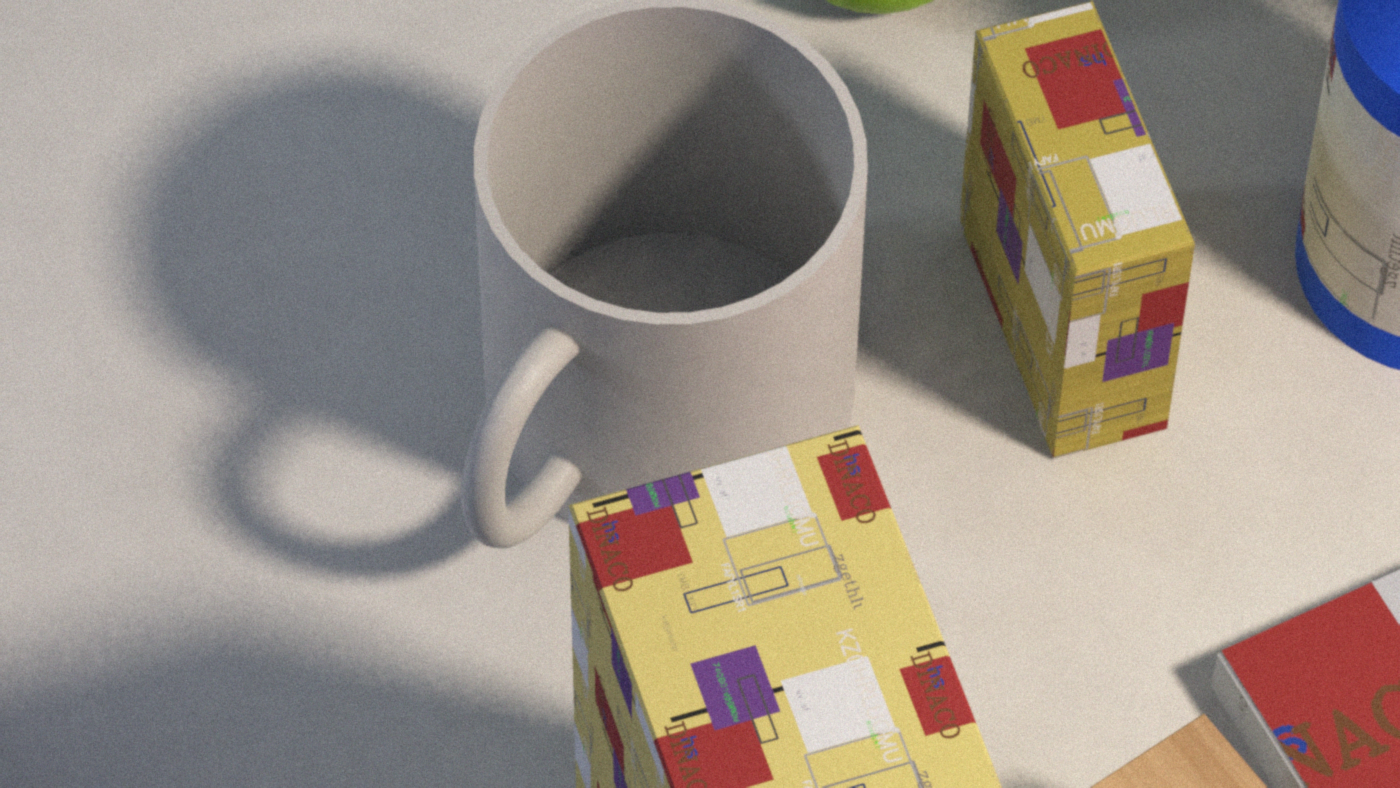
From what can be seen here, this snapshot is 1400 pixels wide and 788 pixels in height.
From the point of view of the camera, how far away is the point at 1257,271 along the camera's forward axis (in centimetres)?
136.7

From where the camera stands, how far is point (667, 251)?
136.4 cm

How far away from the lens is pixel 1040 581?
52.02 inches

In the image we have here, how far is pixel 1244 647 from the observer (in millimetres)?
1293

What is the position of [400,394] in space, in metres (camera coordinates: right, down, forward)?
(-0.073, 0.000, 1.347)

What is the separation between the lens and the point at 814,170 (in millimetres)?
1312

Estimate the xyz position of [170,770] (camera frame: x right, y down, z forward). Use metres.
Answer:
(-0.123, 0.088, 1.294)

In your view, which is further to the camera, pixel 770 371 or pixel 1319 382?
pixel 1319 382

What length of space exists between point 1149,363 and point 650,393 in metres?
0.13

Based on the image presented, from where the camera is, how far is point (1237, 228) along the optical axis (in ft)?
4.51

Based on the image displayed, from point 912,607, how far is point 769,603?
2.9 cm

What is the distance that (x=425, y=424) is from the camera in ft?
4.41

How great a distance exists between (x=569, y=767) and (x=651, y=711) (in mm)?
185

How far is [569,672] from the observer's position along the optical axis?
4.291 ft

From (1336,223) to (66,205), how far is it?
313 millimetres

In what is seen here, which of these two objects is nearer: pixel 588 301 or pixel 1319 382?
pixel 588 301

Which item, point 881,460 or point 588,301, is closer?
point 588,301

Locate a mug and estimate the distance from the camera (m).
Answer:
(659, 218), 1.361 m
